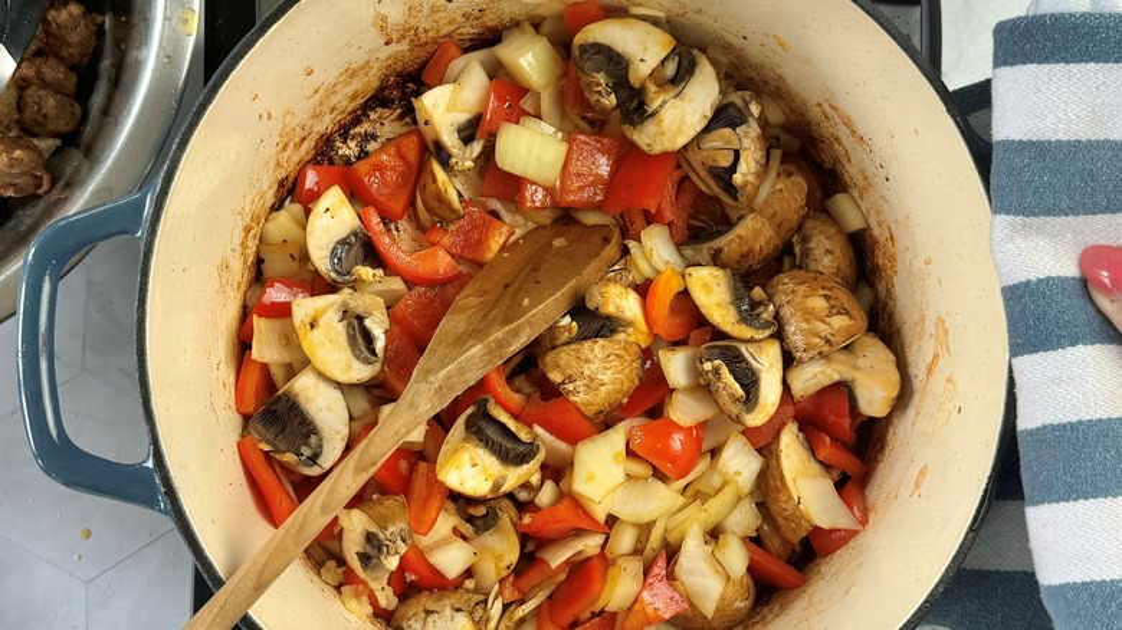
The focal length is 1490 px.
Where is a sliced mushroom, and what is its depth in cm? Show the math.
Pixel: (755, 229)
Edge pixels: (691, 263), (806, 190)
Span in the image = √((806 - 691)² + (263 - 190)²) = 136 px
Real span ≈ 4.3 cm
Distance from the camera = focal length × real span / span in the image = 1490 × 4.3 / 136 = 47.1 cm
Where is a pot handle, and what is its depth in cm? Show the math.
Pixel: (42, 355)
Edge pixels: (68, 217), (82, 491)
Span in the image = √((82 - 68)² + (491 - 217)²) = 274 px
Real span ≈ 7.8 cm
Distance from the camera = focal length × real span / span in the image = 1490 × 7.8 / 274 = 42.4 cm
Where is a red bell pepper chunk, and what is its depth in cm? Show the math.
Pixel: (409, 262)
Edge pixels: (358, 215), (449, 279)
Span in the image = √((449 - 358)² + (279 - 215)²) = 111 px
Real span ≈ 3.6 cm
Distance from the camera = focal length × real span / span in the image = 1490 × 3.6 / 111 = 48.3 cm
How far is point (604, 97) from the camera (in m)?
0.455
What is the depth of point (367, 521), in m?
0.455
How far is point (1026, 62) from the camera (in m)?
0.383
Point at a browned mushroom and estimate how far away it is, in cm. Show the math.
Pixel: (814, 312)
Edge pixels: (770, 281), (852, 340)
Span in the image = √((852 - 770)² + (340 - 281)²) = 101 px
Real span ≈ 3.0 cm
Distance from the camera = focal length × real span / span in the image = 1490 × 3.0 / 101 = 44.3 cm
